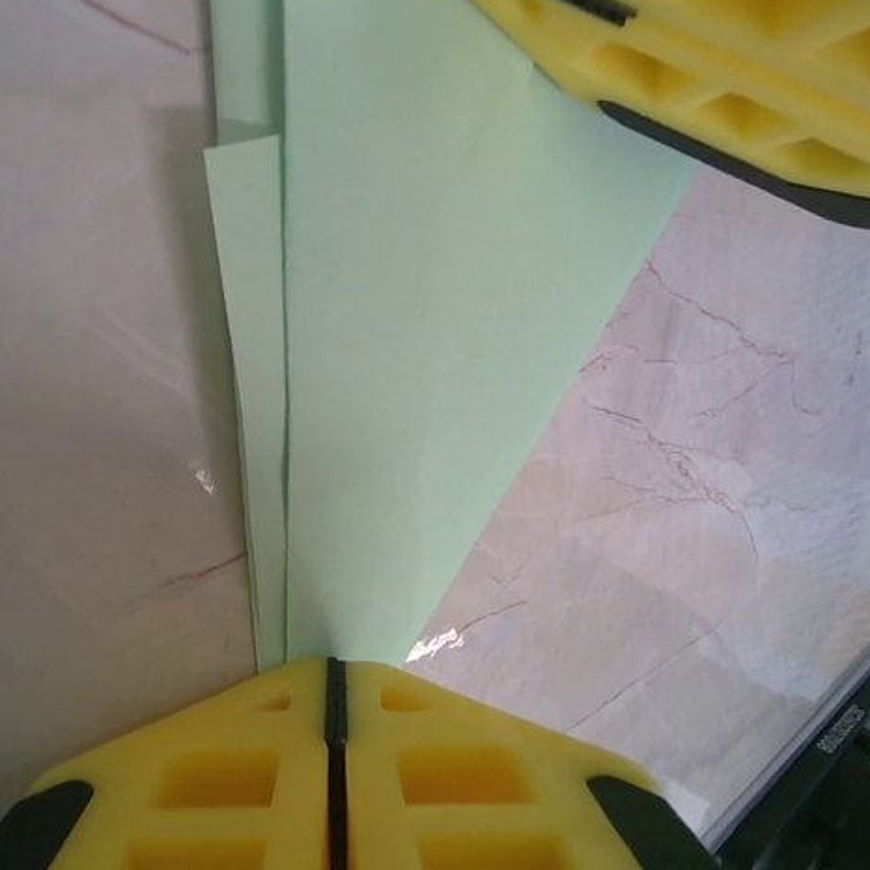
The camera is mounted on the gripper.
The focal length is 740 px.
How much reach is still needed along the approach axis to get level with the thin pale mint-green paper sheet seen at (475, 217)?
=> 2.1 centimeters from the fingertips.
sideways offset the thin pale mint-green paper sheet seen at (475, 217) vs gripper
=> About 1.7 centimeters right, I think.
